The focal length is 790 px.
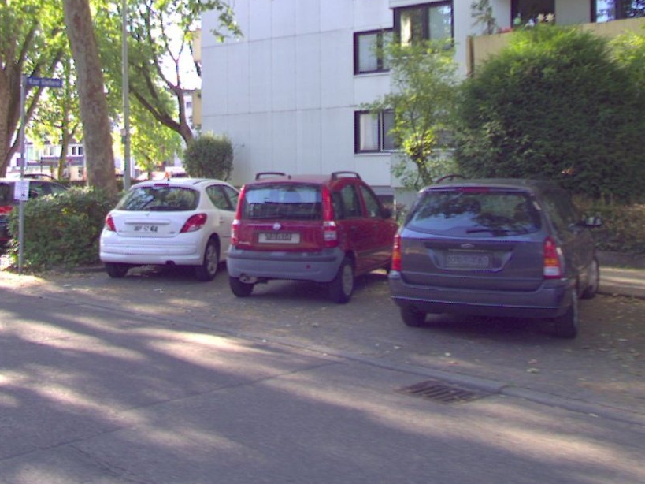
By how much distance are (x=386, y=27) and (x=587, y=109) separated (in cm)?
1471

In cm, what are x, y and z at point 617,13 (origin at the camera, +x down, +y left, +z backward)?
(-578, -759, -2061)

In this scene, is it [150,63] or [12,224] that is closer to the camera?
[12,224]

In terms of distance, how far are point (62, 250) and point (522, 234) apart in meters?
8.39

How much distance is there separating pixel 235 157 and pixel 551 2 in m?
13.5

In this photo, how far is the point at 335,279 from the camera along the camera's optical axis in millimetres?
9352

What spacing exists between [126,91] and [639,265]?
13.8 m

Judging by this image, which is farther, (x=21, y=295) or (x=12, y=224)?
(x=12, y=224)

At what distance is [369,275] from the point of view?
34.1 feet

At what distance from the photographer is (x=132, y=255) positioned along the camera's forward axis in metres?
11.0

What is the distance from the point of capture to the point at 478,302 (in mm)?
7191

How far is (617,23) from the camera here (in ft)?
67.7

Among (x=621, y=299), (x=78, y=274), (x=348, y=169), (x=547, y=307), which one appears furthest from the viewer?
(x=348, y=169)

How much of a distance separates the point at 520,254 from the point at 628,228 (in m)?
6.04

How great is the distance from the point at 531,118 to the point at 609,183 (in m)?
1.63

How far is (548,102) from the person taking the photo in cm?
1377

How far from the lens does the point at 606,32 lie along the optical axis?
2086 centimetres

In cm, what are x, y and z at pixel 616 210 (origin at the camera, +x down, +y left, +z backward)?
(-53, -480, -1350)

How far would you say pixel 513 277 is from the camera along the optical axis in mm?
7080

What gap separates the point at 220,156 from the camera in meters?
29.3

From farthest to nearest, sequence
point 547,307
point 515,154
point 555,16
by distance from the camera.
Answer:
point 555,16 → point 515,154 → point 547,307

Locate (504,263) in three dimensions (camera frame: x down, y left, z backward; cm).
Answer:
(17, -157, -710)

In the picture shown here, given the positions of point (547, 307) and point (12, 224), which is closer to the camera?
point (547, 307)
